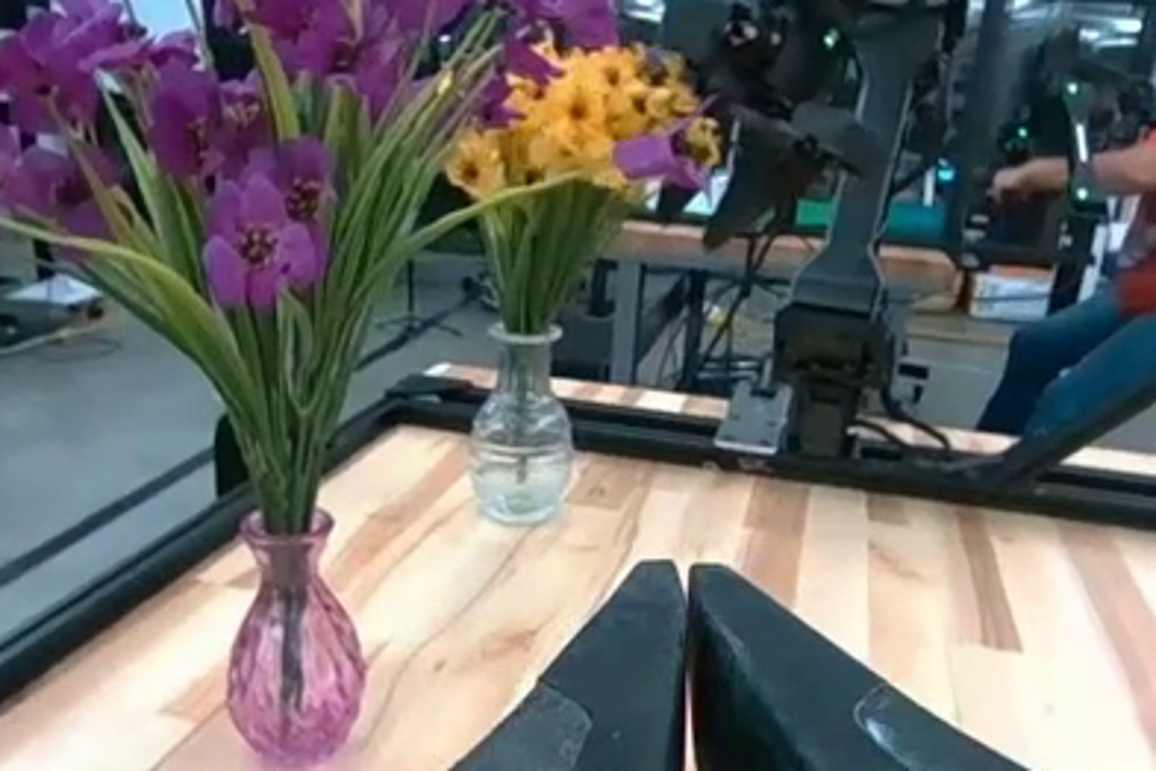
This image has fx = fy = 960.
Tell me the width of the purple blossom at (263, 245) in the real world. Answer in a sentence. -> The purple blossom at (263, 245) is roughly 2.5 cm across.
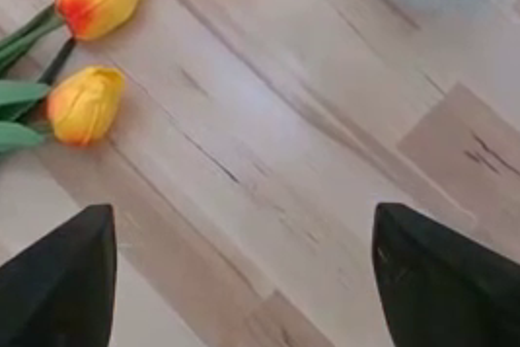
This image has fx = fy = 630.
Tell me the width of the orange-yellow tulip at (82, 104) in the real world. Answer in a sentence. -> The orange-yellow tulip at (82, 104) is roughly 3.4 cm across.
